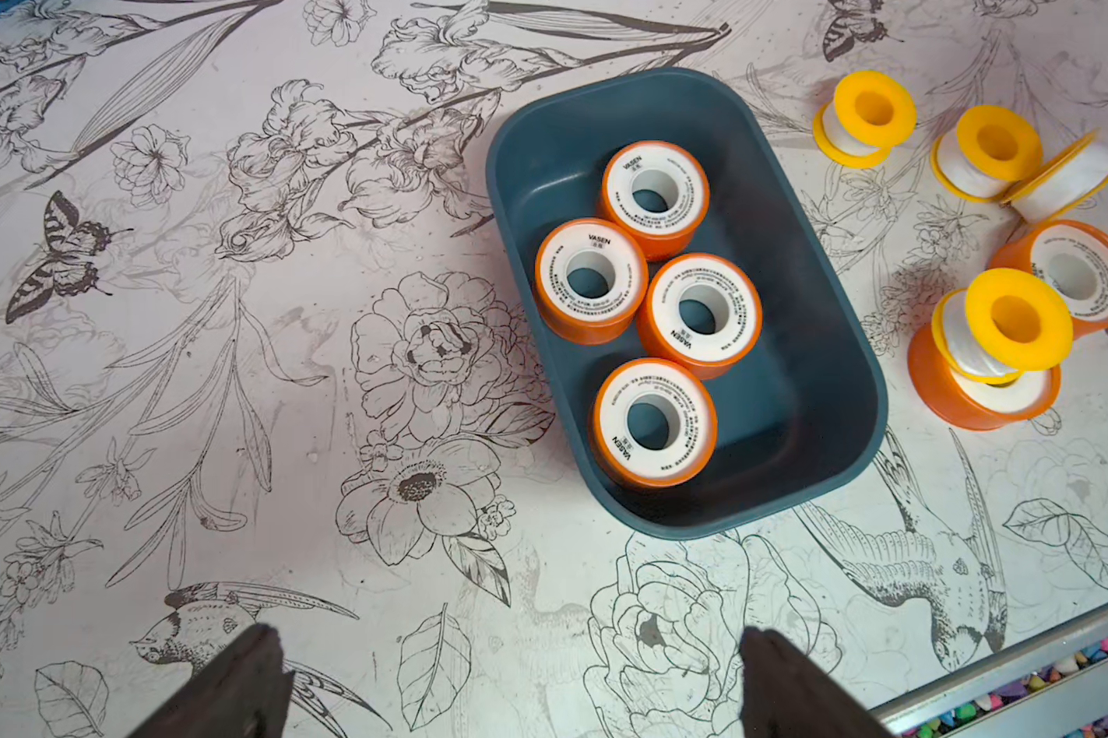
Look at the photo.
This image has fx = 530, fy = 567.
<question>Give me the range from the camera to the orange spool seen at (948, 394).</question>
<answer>It's about 31.4 cm away.</answer>
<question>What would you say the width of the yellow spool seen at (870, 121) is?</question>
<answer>That'd be about 5.2 cm.</answer>
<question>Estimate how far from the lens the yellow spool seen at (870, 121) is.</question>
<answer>The depth is 37.7 cm.</answer>
